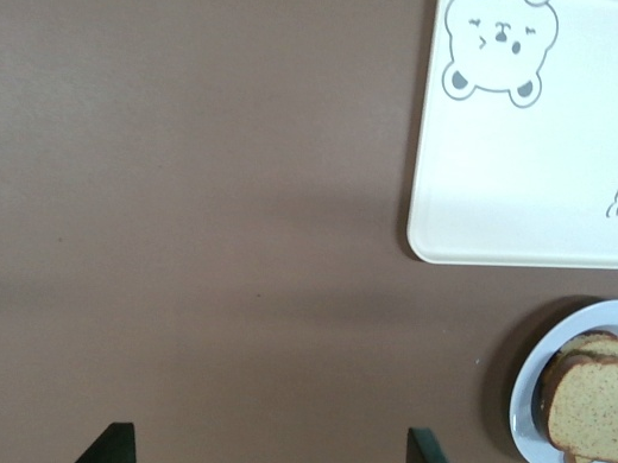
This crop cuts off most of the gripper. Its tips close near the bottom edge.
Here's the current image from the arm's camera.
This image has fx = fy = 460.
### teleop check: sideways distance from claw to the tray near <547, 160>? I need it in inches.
The side-to-side move that centers the gripper on the tray near <547, 160> is 10.1 inches to the right.

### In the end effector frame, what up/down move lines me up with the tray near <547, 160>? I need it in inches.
For the arm to point straight at the tray near <547, 160>, its up/down shift in the gripper's own frame is 6.1 inches up.

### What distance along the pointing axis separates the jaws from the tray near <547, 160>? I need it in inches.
Along the gripper's pointing direction, the tray near <547, 160> lies ahead of the fingertips by 12.2 inches.

